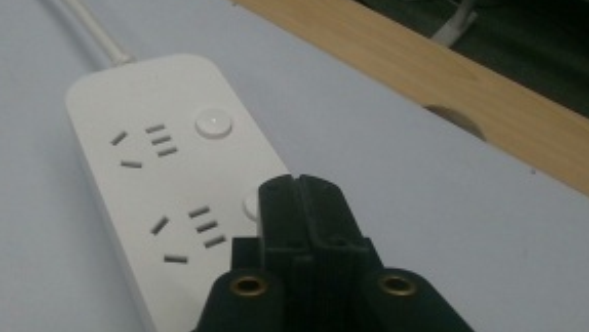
the power strip at x=163, y=185 to the switch button at x=212, y=123 straight line - 3.4 centimetres.
depth reading for the switch button at x=212, y=123 - 17.3 centimetres.
estimated depth of the power strip at x=163, y=185 - 15.3 centimetres.
depth of the point at x=62, y=326 - 14.6 centimetres.
the point at x=241, y=189 camera depth - 15.9 centimetres.
depth gap the point at x=587, y=91 vs the point at x=269, y=167 - 123.3 centimetres.
depth to the point at x=23, y=107 - 20.0 centimetres.
